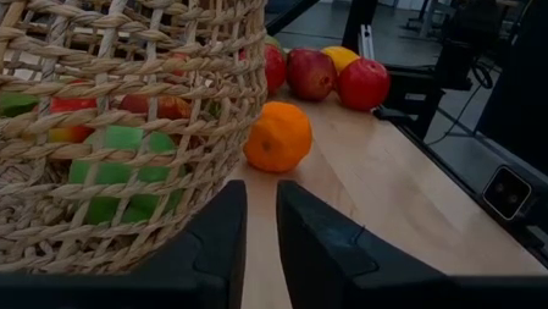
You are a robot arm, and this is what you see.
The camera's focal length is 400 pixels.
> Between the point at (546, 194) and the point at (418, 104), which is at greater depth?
point at (418, 104)
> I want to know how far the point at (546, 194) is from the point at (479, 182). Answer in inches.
4.3
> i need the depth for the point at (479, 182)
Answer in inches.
19.5
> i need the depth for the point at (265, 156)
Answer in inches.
16.4
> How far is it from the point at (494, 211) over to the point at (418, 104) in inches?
16.4
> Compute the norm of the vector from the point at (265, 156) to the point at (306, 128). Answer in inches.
2.1
